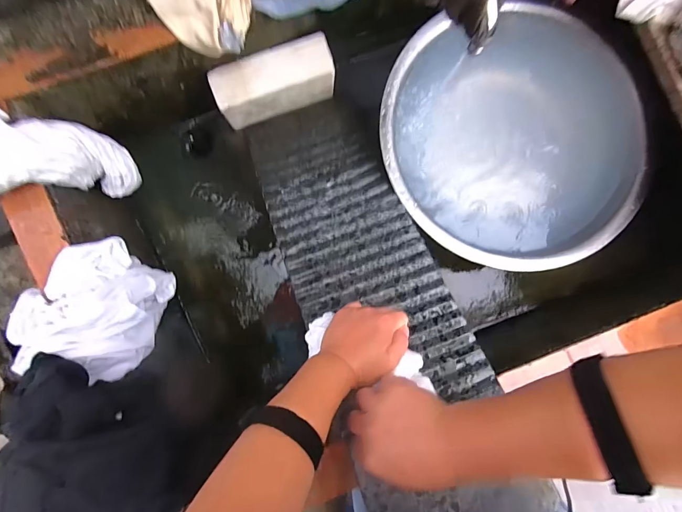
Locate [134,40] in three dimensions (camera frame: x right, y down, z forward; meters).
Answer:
(-0.278, -0.289, 0.479)

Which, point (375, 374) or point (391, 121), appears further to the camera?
point (391, 121)

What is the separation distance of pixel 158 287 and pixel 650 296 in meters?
0.83

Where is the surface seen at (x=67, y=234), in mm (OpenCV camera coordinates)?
(-358, -29, 466)

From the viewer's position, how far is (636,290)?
65.9cm

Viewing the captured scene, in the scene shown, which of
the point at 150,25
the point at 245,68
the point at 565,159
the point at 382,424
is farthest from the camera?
the point at 565,159

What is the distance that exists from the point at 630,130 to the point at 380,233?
469 mm

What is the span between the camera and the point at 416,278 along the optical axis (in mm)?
509

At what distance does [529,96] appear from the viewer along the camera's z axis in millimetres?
630

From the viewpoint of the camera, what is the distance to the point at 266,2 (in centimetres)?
47.9

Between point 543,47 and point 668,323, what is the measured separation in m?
0.49

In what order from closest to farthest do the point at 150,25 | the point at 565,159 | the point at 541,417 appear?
the point at 541,417, the point at 150,25, the point at 565,159

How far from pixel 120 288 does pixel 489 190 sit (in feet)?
1.88

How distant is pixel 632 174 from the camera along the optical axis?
0.60 m

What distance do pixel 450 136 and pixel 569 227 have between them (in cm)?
25.5

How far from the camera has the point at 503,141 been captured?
0.62 metres

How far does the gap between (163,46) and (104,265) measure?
30.5 centimetres

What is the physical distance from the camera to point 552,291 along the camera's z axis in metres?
0.74

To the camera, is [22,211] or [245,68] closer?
[22,211]

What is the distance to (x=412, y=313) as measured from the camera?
19.25 inches

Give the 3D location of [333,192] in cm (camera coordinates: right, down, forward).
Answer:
(-1.3, -10.4, 58.7)

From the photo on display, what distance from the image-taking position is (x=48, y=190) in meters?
0.47

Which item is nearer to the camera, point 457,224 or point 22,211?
point 22,211
